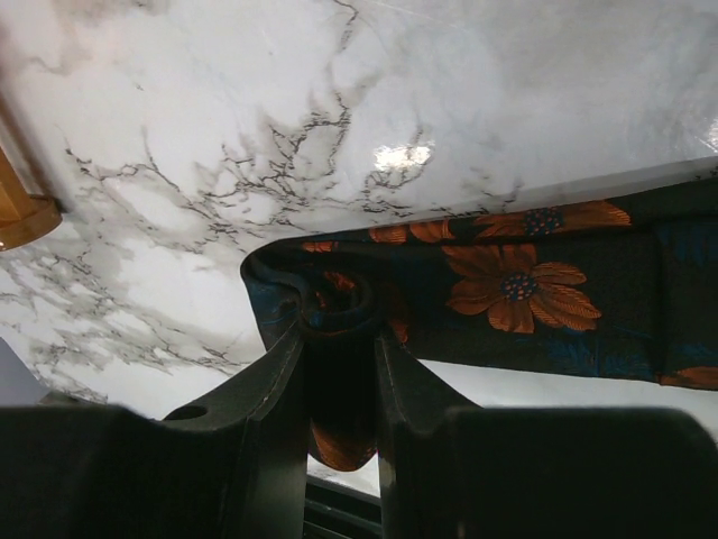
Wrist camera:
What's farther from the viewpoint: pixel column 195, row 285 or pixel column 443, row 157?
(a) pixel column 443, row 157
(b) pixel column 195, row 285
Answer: b
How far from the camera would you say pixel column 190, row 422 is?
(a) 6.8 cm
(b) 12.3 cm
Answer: a
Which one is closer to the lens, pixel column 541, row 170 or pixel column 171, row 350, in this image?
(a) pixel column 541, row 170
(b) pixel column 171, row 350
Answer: a
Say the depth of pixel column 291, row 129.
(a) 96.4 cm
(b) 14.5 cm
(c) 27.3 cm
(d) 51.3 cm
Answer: b
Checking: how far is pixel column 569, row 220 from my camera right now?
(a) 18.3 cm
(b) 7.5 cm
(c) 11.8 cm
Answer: c
